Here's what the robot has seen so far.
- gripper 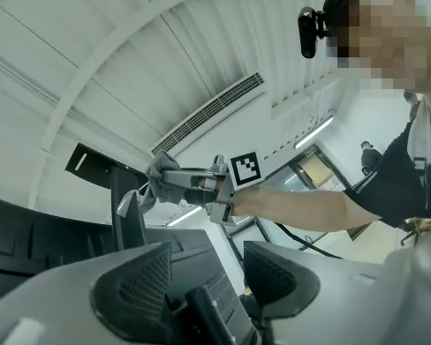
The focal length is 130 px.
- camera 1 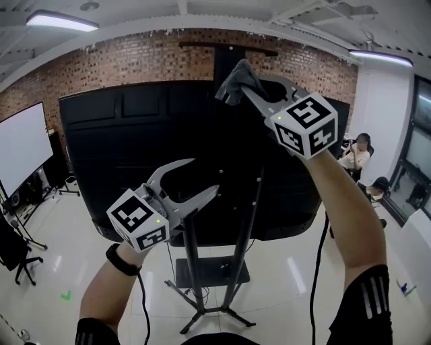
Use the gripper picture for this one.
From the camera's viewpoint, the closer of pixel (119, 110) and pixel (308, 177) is pixel (119, 110).
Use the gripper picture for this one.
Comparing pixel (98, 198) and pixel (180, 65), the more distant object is pixel (98, 198).
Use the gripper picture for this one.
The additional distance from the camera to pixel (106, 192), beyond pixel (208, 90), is 29 cm.
